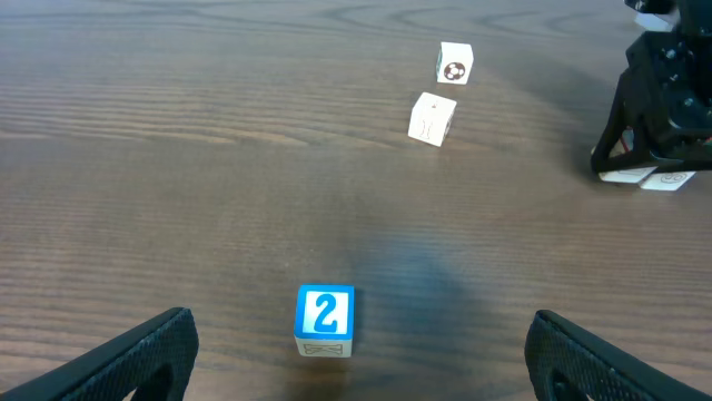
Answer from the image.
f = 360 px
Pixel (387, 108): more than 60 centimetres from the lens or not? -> No
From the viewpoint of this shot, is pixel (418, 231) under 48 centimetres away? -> Yes
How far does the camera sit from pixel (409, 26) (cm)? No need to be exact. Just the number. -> 45
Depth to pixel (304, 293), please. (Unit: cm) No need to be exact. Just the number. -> 19
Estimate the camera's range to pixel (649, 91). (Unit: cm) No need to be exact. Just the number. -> 20
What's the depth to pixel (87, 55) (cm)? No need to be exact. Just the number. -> 39
